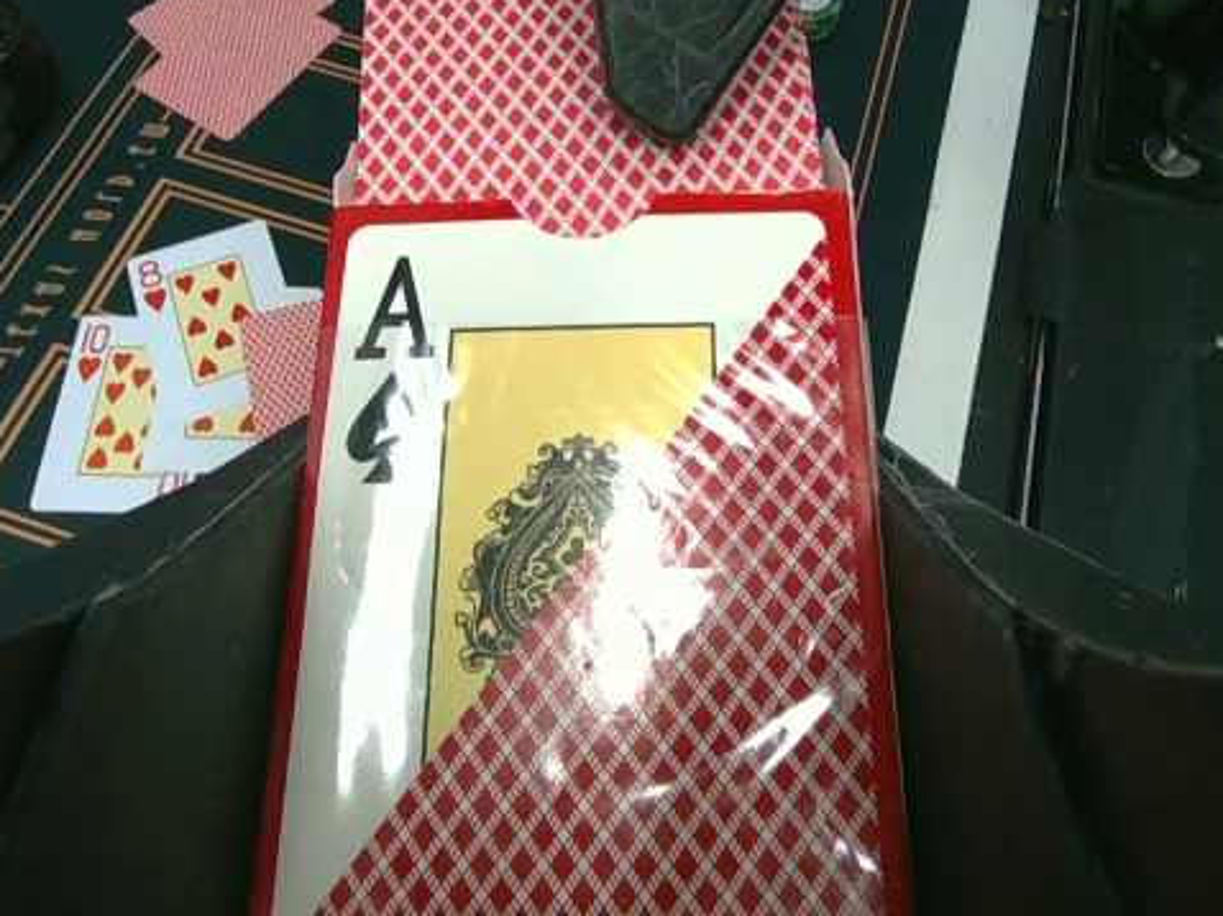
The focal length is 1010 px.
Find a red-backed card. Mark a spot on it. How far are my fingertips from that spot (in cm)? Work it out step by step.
Where the fingertips would meet: at (595, 429), depth ≈ 14.9 cm
Red-backed card: at (587, 671), depth ≈ 10.1 cm
Forward = object depth − fingertip depth = 10.1 − 14.9 = -4.8 cm
Right of the fingertips ≈ 0.1 cm
Down from the fingertips ≈ 1.9 cm
Distance = √(forward² + right² + down²) = √((-4.8)² + 0.1² + 1.9²) = 5.2 cm
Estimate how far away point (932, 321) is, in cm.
46.6
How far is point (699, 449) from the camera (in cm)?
11.1
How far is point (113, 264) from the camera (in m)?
0.452
